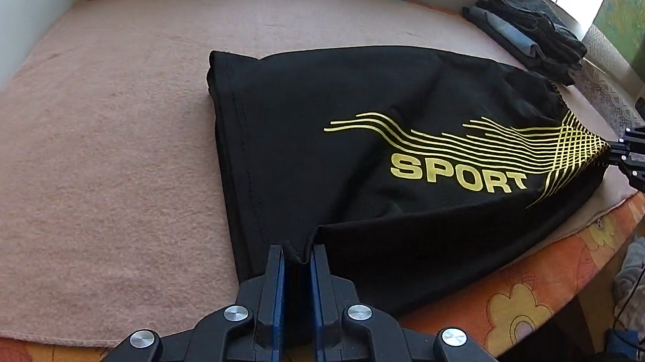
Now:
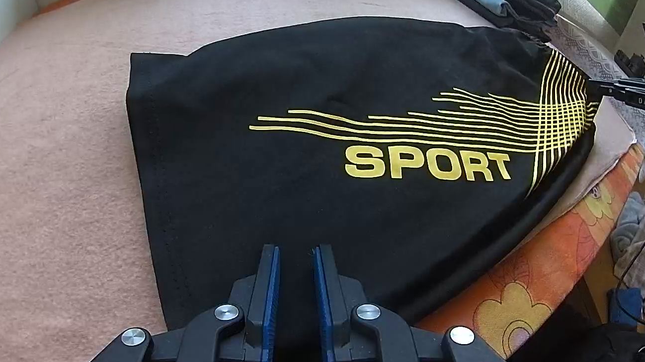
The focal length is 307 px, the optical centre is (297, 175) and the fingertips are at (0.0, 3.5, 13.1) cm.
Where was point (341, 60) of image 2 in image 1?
[396, 81]
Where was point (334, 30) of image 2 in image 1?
[389, 55]
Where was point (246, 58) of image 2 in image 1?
[320, 71]
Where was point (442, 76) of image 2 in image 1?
[473, 106]
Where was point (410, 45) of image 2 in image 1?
[448, 76]
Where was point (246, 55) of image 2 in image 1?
[319, 69]
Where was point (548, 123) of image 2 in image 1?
[564, 155]
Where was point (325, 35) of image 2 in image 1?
[383, 59]
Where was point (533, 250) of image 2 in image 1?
[540, 261]
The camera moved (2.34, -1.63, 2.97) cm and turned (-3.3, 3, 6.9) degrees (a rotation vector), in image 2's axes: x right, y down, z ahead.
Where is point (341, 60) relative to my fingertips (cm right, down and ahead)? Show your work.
Same point in image 1: (396, 81)
Lens distortion: too large to triangulate
Estimated depth ≈ 20.8 cm
Right of the camera ≈ 3.1 cm
Down from the camera ≈ -8.3 cm
From the fingertips = (right, down, depth) − fingertips = (3.1, -8.3, 20.8) − (0.0, 3.5, 13.1) = (3.1, -11.8, 7.7) cm
Between the fingers? no
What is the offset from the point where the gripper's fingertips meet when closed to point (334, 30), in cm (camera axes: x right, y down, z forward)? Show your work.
Same point in image 1: (389, 55)
Lens distortion: too large to triangulate
Estimated depth ≈ 22.8 cm
Right of the camera ≈ 3.0 cm
Down from the camera ≈ -11.8 cm
From the fingertips = (right, down, depth) − fingertips = (3.0, -11.8, 22.8) − (0.0, 3.5, 13.1) = (3.0, -15.3, 9.7) cm
Between the fingers? no
